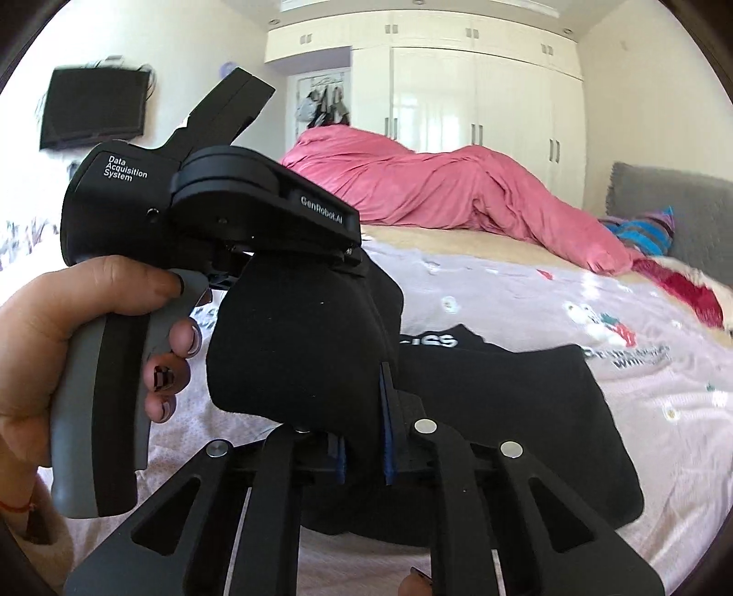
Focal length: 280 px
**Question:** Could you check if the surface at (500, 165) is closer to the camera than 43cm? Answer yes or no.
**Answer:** no

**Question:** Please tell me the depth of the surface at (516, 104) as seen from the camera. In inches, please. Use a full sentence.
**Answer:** The depth of the surface at (516, 104) is 72.3in.

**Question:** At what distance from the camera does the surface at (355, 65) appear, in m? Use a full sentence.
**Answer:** Measured from the camera, the surface at (355, 65) is 1.993m away.

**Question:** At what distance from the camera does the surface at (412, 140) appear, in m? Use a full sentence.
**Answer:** Relative to the camera, the surface at (412, 140) sits at a depth of 2.239m.

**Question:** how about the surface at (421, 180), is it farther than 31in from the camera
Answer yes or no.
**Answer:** yes

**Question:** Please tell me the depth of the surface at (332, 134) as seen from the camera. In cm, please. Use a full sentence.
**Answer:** The surface at (332, 134) has a depth from the camera of 119.9cm.

